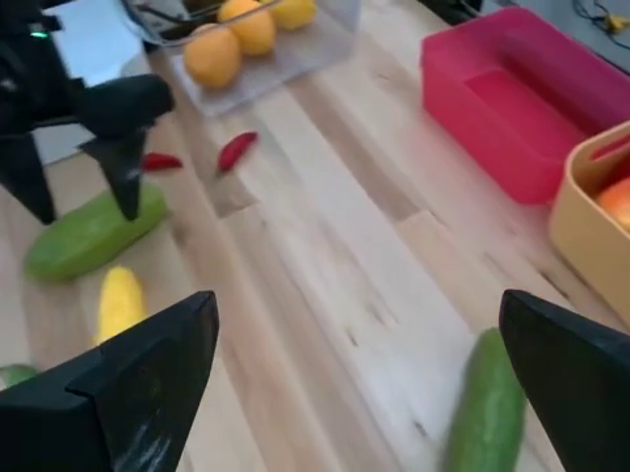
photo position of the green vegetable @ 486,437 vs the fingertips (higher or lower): lower
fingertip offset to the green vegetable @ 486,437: 0.085 m to the right, 0.138 m down, 0.093 m forward
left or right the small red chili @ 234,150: left
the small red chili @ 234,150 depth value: 0.421 m
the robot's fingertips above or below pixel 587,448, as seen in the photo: above
